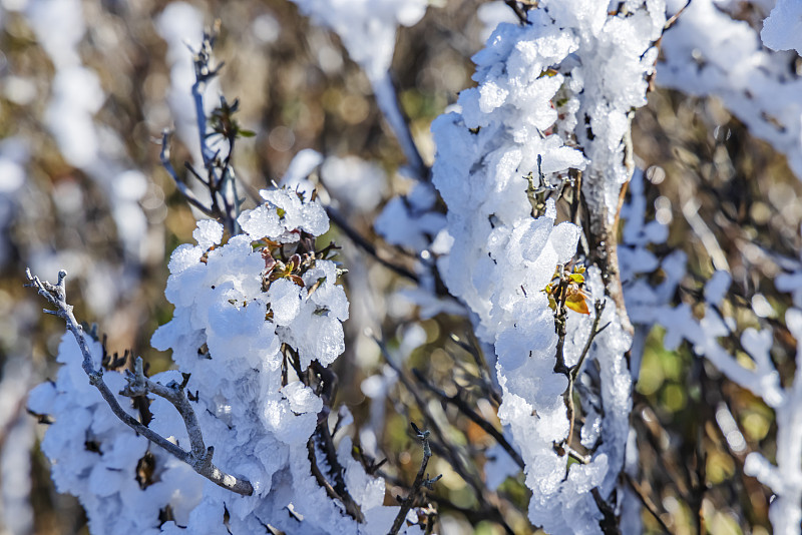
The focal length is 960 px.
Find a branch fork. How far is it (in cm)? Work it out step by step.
Pixel: (141, 390)
Endpoints: (25, 272), (240, 494)
Size in pixels = √((240 − 25)² + (494 − 272)²) = 309 px
Physical size ≈ 12.0 cm
Distance = focal length × physical size ÷ size in pixels = 960 × 12.0 ÷ 309 = 37.3 cm
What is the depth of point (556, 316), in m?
0.394
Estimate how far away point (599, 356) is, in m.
0.455
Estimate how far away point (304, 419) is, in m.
0.400
